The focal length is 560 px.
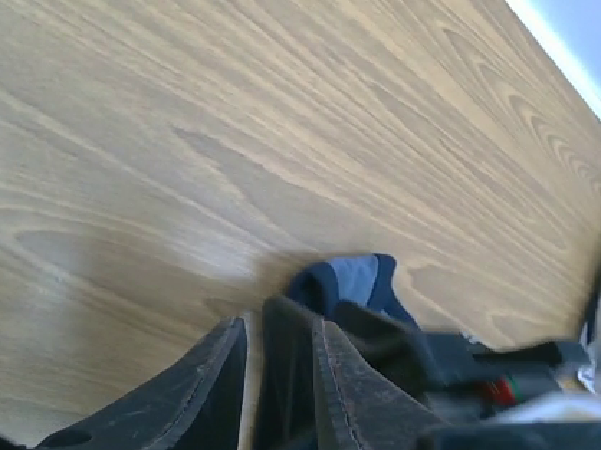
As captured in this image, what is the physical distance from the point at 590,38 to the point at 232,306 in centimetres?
39.7

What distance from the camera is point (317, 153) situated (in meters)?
0.34

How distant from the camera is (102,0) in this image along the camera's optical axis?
0.856 ft

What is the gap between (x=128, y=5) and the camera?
0.27 metres

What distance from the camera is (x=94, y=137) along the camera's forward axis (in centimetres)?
25.7

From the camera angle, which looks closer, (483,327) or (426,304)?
(426,304)

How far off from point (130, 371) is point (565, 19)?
441 mm

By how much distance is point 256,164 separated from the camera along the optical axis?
31.0 cm

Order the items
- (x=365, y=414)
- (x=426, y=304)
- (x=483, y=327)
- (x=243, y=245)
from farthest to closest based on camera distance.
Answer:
1. (x=483, y=327)
2. (x=426, y=304)
3. (x=243, y=245)
4. (x=365, y=414)

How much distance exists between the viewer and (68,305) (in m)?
0.25

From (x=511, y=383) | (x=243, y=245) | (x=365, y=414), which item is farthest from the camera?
(x=243, y=245)

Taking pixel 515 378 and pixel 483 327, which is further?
pixel 483 327

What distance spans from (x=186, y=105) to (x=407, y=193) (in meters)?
0.17

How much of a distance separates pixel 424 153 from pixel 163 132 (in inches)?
7.62

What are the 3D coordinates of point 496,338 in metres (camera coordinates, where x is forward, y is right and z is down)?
(0.450, 0.159, 0.092)

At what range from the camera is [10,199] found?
23.5 centimetres

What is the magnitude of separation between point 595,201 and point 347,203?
32.9 centimetres

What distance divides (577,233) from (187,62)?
1.347 feet

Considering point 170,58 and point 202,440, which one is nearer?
point 202,440

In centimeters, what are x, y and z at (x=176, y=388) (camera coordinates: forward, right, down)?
(9.3, -2.1, 2.8)

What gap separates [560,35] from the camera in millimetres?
495

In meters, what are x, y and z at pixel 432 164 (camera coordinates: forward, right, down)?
(0.400, 0.093, -0.042)

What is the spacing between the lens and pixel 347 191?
352 mm
